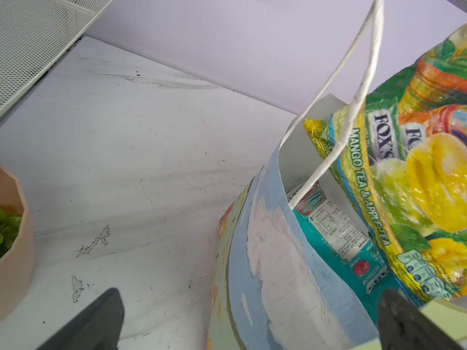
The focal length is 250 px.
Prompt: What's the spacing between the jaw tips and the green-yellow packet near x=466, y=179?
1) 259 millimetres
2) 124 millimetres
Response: 2

